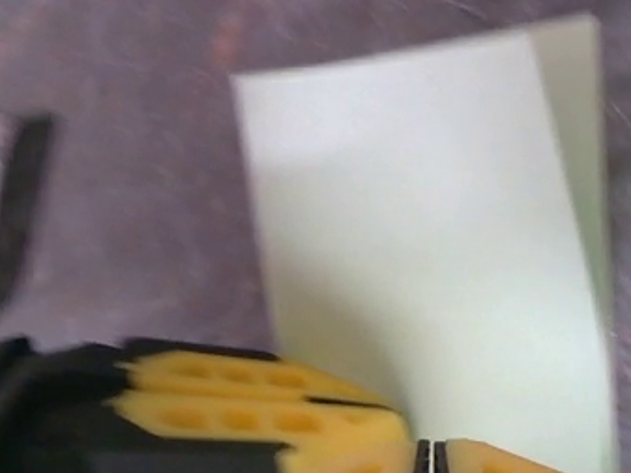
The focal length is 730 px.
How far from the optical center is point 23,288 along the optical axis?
340 millimetres

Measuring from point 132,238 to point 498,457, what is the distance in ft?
0.670

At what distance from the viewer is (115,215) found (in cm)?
27.4

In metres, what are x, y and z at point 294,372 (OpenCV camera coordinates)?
(-0.005, 0.034, 0.189)

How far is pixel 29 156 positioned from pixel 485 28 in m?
0.093

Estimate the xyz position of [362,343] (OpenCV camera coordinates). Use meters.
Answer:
(0.012, 0.027, 0.187)

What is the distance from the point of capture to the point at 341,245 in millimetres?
188

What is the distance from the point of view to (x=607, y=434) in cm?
13.8

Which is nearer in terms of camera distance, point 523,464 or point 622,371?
point 523,464

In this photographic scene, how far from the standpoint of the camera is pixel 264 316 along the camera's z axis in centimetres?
21.5

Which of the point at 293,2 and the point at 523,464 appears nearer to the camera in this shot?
the point at 523,464

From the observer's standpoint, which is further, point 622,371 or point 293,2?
point 293,2

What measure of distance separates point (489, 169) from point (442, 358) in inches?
1.79

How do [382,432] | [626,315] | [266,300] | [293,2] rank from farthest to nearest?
[266,300], [293,2], [382,432], [626,315]

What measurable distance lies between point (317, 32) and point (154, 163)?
0.287 ft

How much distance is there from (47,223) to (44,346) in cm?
5.4

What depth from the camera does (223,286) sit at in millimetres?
228

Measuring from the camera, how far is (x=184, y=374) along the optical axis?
180 mm

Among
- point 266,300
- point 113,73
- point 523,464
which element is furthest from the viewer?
point 113,73

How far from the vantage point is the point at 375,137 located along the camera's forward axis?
0.578 ft

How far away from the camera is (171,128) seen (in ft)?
0.793

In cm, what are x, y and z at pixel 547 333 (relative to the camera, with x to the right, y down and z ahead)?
(4.7, 2.0, 14.5)

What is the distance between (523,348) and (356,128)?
6.7 cm
